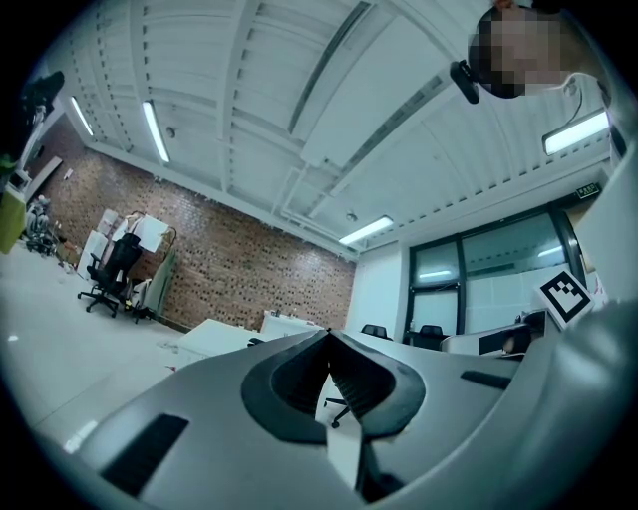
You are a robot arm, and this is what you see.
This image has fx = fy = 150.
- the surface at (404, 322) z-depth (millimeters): 2336
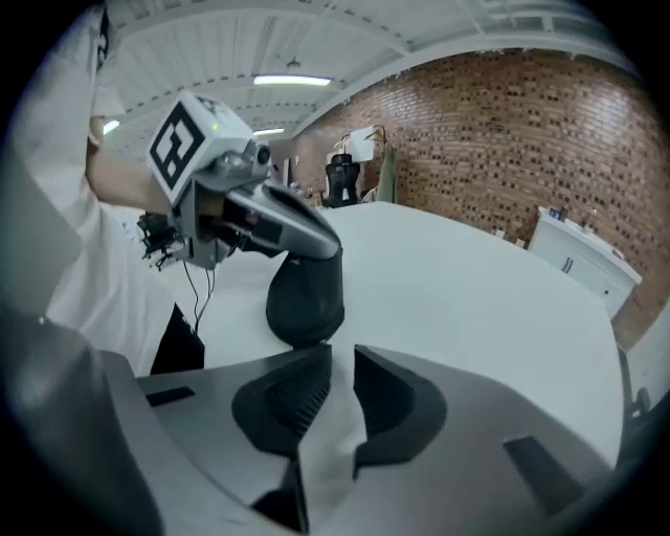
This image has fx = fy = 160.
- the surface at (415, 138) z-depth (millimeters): 1649
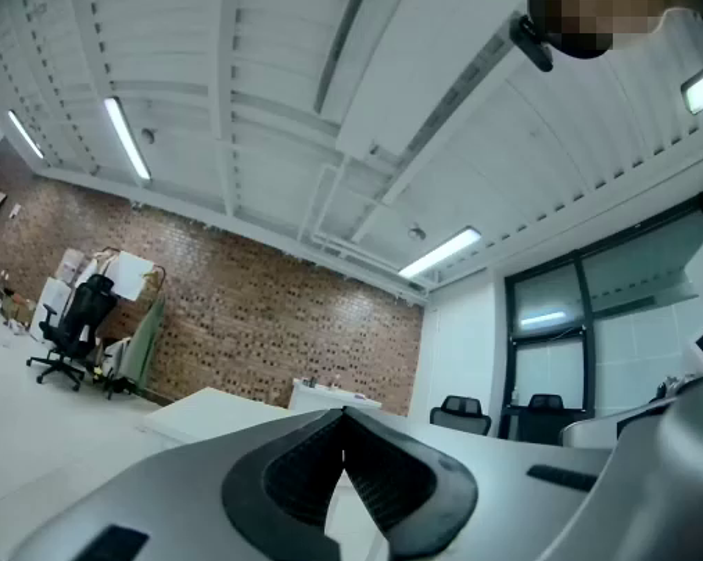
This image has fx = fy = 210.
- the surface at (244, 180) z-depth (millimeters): 2428
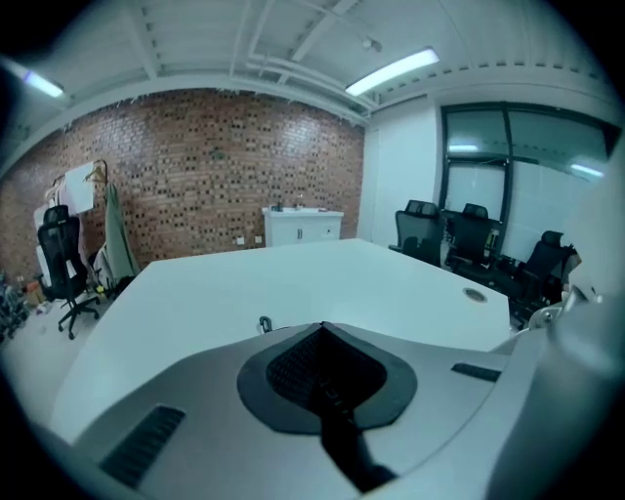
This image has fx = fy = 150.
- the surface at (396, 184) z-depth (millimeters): 2037
